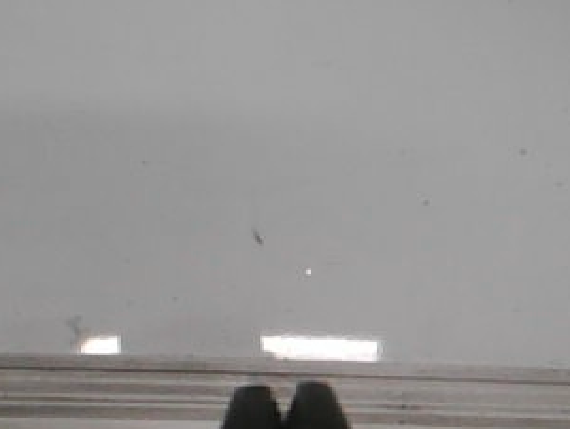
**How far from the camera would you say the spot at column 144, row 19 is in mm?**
approximately 182mm

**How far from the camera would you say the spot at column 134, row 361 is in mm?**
approximately 175mm

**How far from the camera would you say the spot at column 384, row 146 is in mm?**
approximately 185mm

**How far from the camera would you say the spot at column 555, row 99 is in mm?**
approximately 190mm

